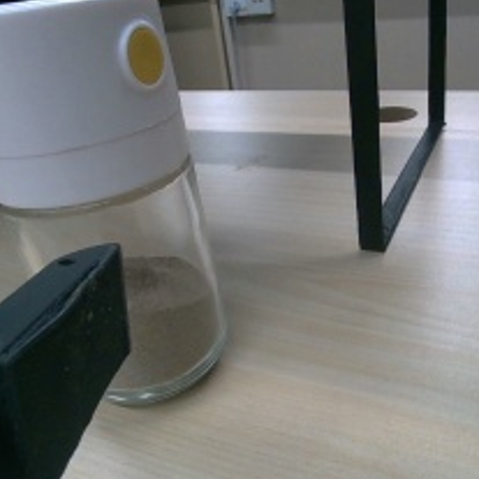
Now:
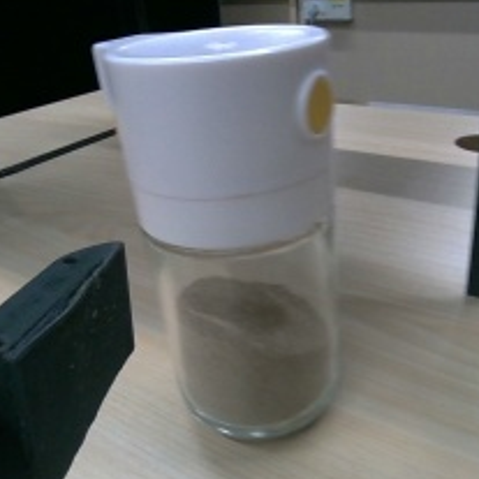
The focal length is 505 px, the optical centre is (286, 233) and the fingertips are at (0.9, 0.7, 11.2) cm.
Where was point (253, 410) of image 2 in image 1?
[136, 372]
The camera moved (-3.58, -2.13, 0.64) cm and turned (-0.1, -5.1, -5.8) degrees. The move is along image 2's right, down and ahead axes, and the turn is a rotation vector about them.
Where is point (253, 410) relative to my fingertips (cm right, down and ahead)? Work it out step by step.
In image 1: (136, 372)
Lens distortion: small
Without the rotation = (136, 372) rotated by (0.1, 5.1, 5.8) degrees = (171, 355)
Shift in x = 171 - 253 = -82 px
Pixels from centre = 171 - 286 = -115 px
Depth = (focal length · move right - pixels from centre · move ahead) / shift = (505 · (-3.58) - (-115) · 0.64) / (-82) = (-1807.9 - (-73.6)) / (-82) = -1734.3 / (-82) = 21.1 cm
Right of the camera = (x - centre x) · depth / focal length = (253 - 286) · 21.1 / 505 = -1.4 cm
Down from the camera = (y - centre y) · depth / focal length = (410 - 233) · 21.1 / 505 = 7.4 cm
From the fingertips = (right, down, depth) - fingertips = (-1.4, 7.4, 21.1) - (0.9, 0.7, 11.2) = (-2.3, 6.7, 9.9) cm
Would closing now pinch that exact spot? no
